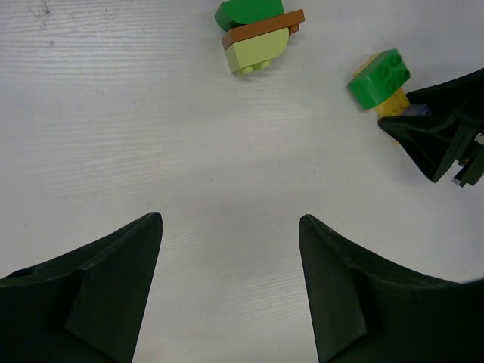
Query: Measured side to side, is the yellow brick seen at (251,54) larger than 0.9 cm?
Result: yes
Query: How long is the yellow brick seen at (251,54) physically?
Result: approx. 5 cm
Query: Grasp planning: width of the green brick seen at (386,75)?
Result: approx. 3 cm
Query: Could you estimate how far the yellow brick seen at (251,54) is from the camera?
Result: approx. 23 cm
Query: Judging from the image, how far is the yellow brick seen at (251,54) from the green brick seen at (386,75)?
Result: approx. 13 cm
